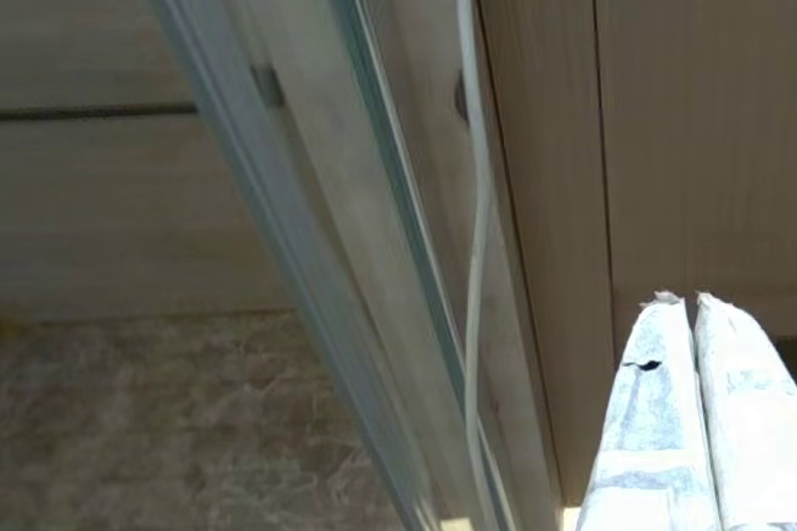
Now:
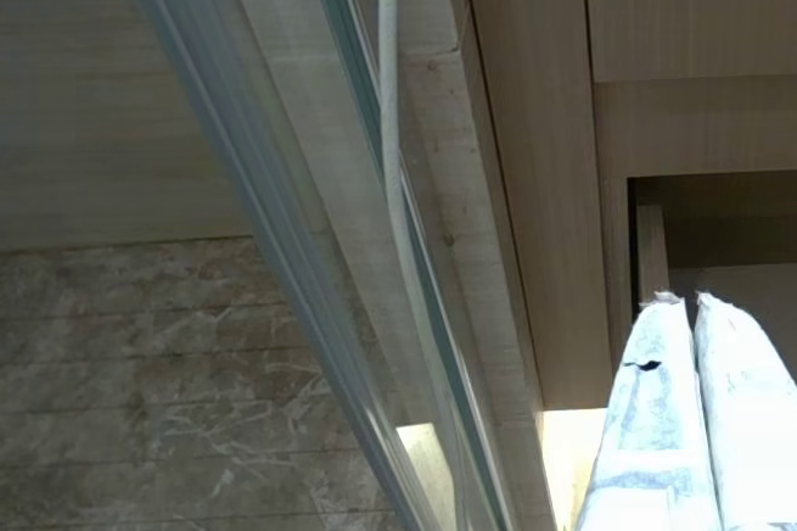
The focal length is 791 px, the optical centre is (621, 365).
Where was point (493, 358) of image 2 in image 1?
[527, 484]
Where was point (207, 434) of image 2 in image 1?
[260, 503]
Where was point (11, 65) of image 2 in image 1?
[85, 170]
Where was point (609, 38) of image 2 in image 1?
[628, 258]
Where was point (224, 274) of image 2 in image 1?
[267, 348]
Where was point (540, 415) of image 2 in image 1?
[561, 512]
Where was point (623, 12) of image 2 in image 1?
[640, 242]
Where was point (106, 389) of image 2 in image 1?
[167, 458]
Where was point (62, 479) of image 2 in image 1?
out of view
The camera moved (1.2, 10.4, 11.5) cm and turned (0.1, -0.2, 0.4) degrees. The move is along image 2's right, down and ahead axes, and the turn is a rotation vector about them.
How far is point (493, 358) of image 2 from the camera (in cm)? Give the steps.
Same point in image 1: (527, 484)
Lens distortion: small
With the camera's turn undone = (527, 484) rotated by (-0.1, 0.2, -0.4) degrees = (531, 486)
Shift in y = 486 − 358 = 128 px
Pixels from centre = 486 − 365 = 121 px
Depth = (focal length × move down − pixels from centre × move ahead) / shift = (791 × 10.4 − 121 × 11.5) / 128 = (8226.4 − 1391.5) / 128 = 6834.9 / 128 = 53.4 cm
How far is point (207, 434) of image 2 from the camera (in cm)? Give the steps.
Same point in image 1: (260, 503)
Lens distortion: small
With the camera's turn undone = (260, 503) rotated by (-0.1, 0.2, -0.4) degrees = (264, 507)
Shift in y = 507 − 434 = 73 px
Pixels from centre = 507 − 365 = 142 px
Depth = (focal length × move down − pixels from centre × move ahead) / shift = (791 × 10.4 − 142 × 11.5) / 73 = (8226.4 − 1633) / 73 = 6593.4 / 73 = 90.3 cm
